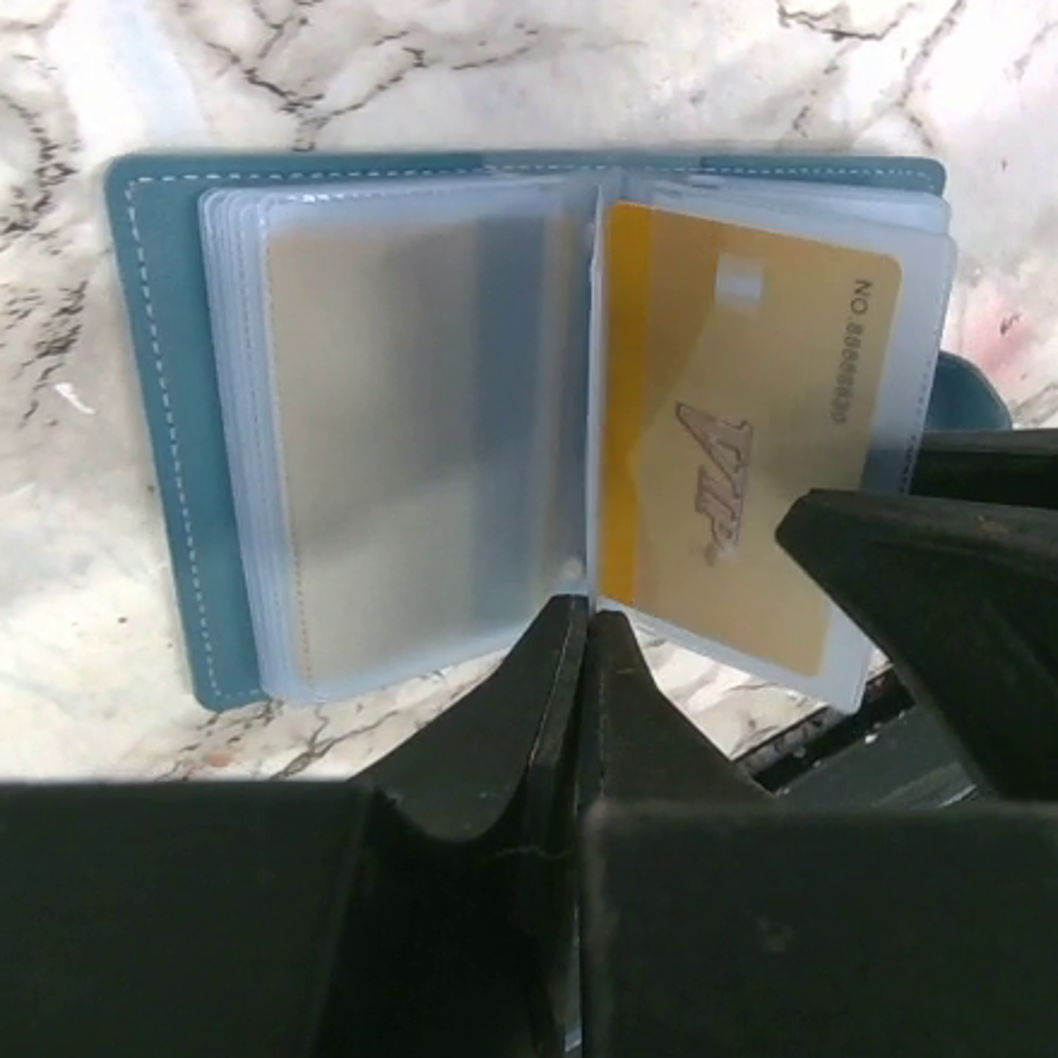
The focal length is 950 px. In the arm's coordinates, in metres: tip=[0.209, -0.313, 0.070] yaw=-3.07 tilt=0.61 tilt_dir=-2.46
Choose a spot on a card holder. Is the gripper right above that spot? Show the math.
Card holder: at (371, 340)
Where the gripper would land: (465, 499)
Gap right in the picture ≈ -0.014 m
Gap up in the picture ≈ 0.037 m
Picture right, in the arm's axes = (cos(yaw), sin(yaw)) = (cos(-3.07), sin(-3.07)) = (-0.997, -0.072)
Picture up, in the arm's axes = (-sin(yaw), cos(yaw)) = (0.072, -0.997)
Move = gap right × picture right + gap up × picture up = -0.014 × (-0.997, -0.072) + 0.037 × (0.072, -0.997) = (0.017, -0.036) m
Target = tip + move = (0.209, -0.313) + (0.017, -0.036) = (0.226, -0.349) m
Length of the move = √(0.017² + (-0.036)²) = 0.040 m
Lined up (within 0.02 m)? 0.040 ≥ 0.02, so no
